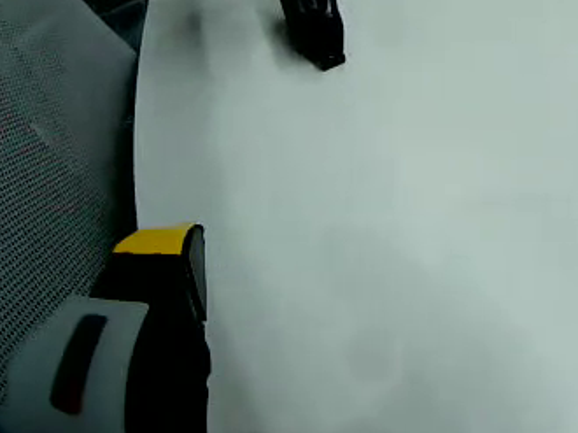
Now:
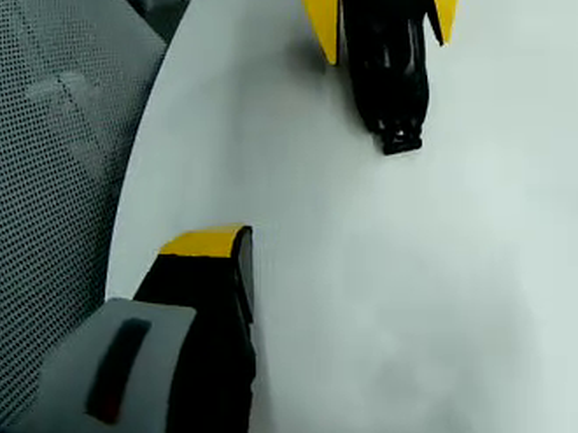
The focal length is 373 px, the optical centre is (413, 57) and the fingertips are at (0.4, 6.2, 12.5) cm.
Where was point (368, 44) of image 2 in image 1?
out of view
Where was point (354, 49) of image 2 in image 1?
[292, 5]
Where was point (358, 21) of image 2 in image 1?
out of view
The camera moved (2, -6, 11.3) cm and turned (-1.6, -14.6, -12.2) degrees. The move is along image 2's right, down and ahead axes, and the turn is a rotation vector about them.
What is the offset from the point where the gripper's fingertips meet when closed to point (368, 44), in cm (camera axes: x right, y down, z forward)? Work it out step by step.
In image 1: out of view, so can't triangulate
Depth by eye ≈ 19.4 cm
Right of the camera = (x - centre x) * depth / focal length = (368 - 413) * 19.4 / 373 = -2.3 cm
Down from the camera = (y - centre y) * depth / focal length = (44 - 57) * 19.4 / 373 = -0.7 cm
From the fingertips = (right, down, depth) - fingertips = (-2.3, -0.7, 19.4) - (0.4, 6.2, 12.5) = (-2.7, -6.9, 6.9) cm
If I closed now, would that point be between the fingertips? no
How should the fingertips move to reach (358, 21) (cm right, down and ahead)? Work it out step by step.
In image 1: out of view, so can't triangulate
Depth by eye ≈ 19.3 cm
Right of the camera = (x - centre x) * depth / focal length = (358 - 413) * 19.3 / 373 = -2.8 cm
Down from the camera = (y - centre y) * depth / focal length = (21 - 57) * 19.3 / 373 = -1.9 cm
From the fingertips = (right, down, depth) - fingertips = (-2.8, -1.9, 19.3) - (0.4, 6.2, 12.5) = (-3.2, -8.1, 6.8) cm
If I closed now, would that point be between the fingertips? no
